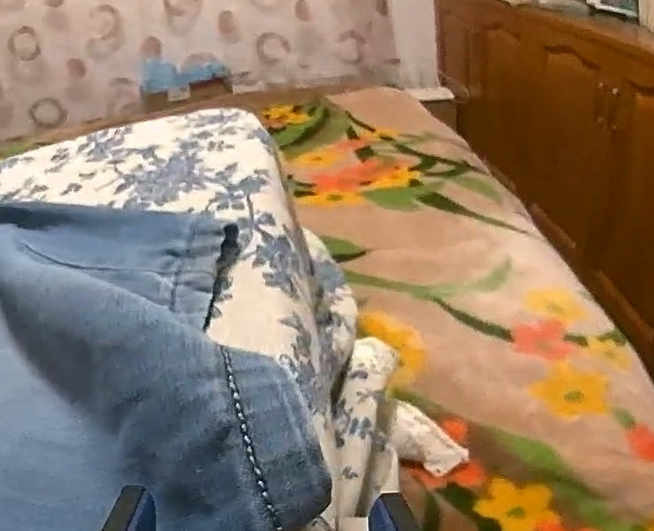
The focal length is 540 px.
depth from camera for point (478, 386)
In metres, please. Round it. approx. 0.5 m
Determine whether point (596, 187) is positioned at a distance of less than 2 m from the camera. yes
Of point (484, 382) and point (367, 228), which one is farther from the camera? point (367, 228)
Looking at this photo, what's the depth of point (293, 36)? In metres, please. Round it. approx. 2.0 m
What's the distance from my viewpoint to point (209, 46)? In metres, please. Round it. approx. 2.0 m
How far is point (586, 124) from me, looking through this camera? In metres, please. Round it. approx. 1.3 m
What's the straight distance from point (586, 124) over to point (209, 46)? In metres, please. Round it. approx. 1.4 m
